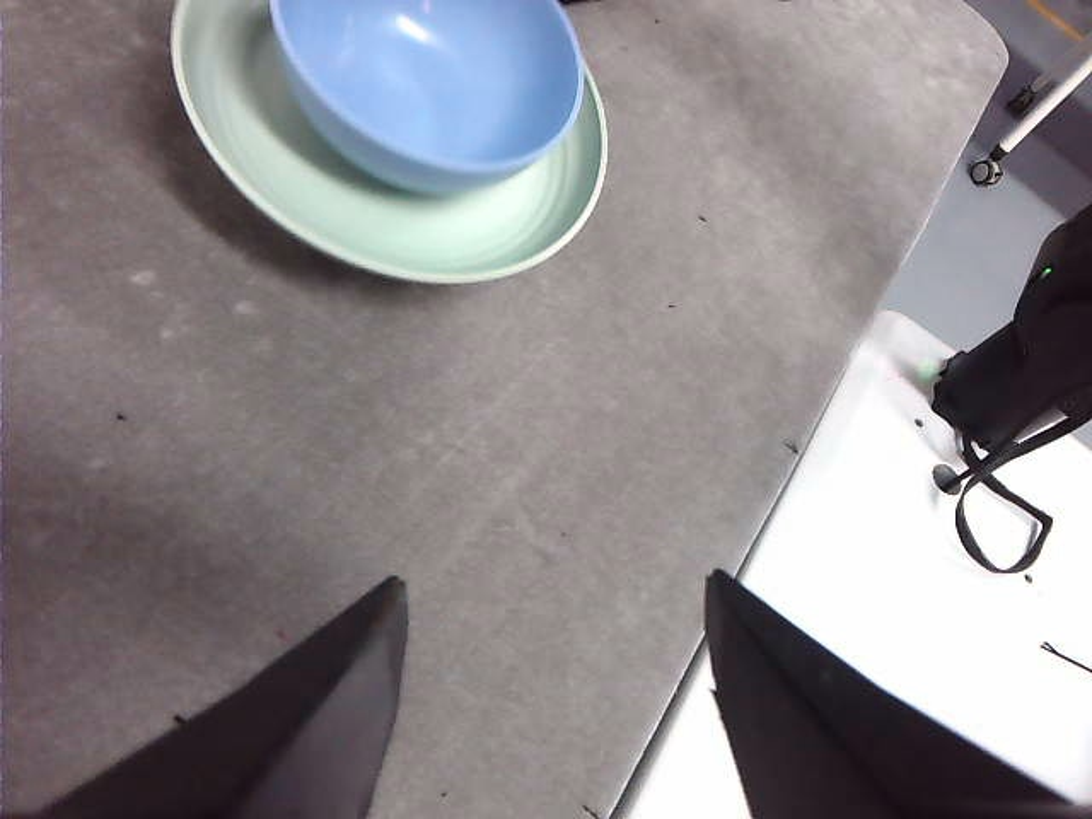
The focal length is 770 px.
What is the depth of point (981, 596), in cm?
42.9
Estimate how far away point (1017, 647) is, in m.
0.422
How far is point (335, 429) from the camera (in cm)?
34.4
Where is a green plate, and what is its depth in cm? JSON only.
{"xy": [427, 241], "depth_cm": 40.3}
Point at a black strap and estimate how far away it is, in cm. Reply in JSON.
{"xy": [1028, 505], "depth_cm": 46.7}
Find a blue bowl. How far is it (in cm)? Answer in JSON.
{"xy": [427, 86], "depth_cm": 42.4}
